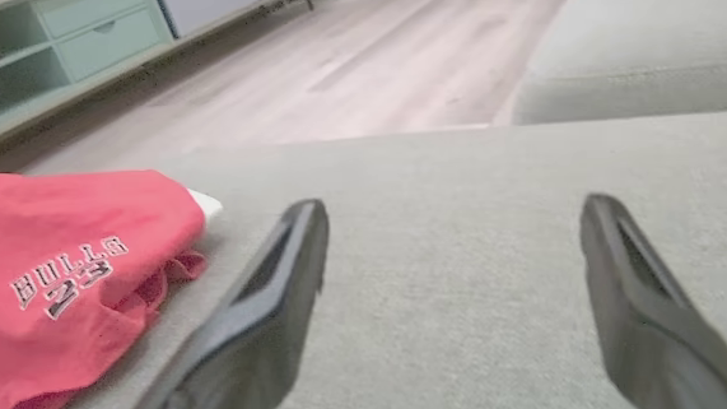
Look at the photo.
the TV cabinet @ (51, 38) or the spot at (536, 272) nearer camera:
spot at (536, 272)
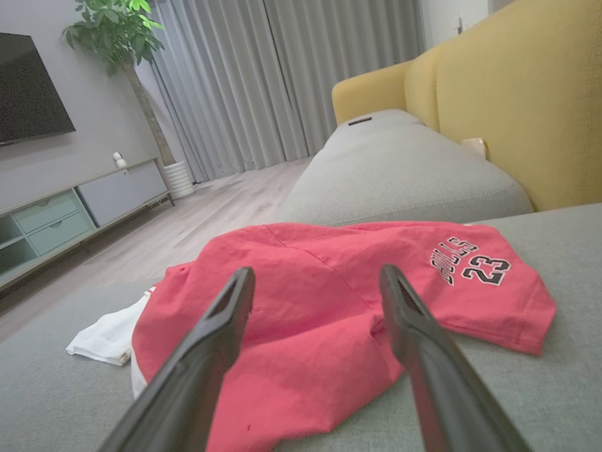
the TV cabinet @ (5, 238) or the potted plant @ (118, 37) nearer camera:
TV cabinet
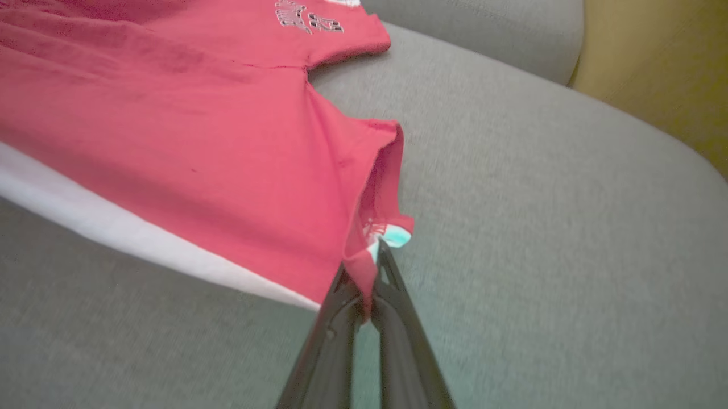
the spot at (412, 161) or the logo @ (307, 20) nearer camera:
spot at (412, 161)
